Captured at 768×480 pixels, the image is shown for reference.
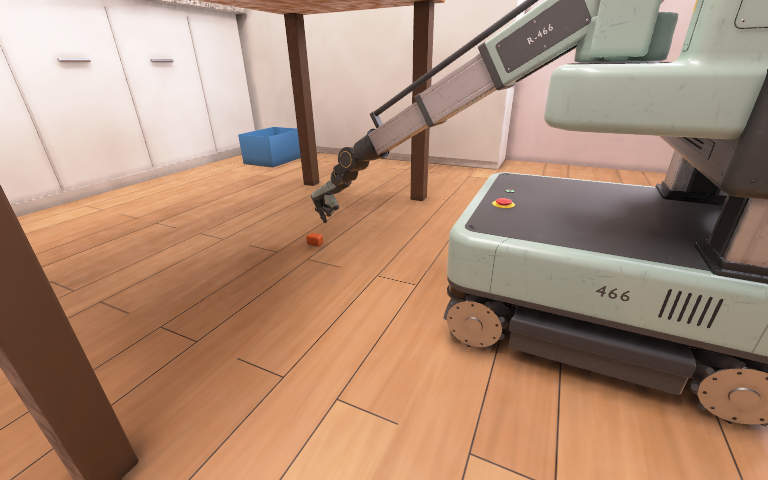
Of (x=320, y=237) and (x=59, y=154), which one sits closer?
(x=320, y=237)

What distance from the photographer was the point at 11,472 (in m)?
0.535

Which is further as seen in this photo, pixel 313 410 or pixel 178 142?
pixel 178 142

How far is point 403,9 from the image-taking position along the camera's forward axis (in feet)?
6.138

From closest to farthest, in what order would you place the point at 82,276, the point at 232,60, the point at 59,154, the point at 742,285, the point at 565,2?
1. the point at 742,285
2. the point at 565,2
3. the point at 82,276
4. the point at 59,154
5. the point at 232,60

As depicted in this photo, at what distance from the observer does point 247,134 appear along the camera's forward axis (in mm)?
2214

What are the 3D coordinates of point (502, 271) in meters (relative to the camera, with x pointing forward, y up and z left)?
(0.637, -0.056, -0.211)

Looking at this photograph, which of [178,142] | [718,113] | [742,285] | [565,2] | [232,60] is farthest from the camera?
[232,60]

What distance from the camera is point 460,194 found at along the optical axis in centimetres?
164.6

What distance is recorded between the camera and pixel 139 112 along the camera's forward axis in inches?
72.74

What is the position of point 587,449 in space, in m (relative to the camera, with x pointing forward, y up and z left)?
(0.553, -0.324, -0.314)

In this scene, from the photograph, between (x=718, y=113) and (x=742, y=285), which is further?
(x=742, y=285)

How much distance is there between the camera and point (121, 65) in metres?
1.737

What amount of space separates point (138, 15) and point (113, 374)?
6.111 ft

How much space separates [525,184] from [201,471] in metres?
0.882

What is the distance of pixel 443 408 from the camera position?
623mm

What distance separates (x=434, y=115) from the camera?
0.822 metres

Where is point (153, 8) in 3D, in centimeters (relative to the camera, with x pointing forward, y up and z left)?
(182.1, 117.8, 117.3)

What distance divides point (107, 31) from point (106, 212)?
2.864 ft

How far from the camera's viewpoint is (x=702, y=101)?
1.478 ft

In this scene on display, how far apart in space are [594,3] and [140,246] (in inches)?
54.75

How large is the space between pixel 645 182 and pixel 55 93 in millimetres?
2727

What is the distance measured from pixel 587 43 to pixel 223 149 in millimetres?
2250
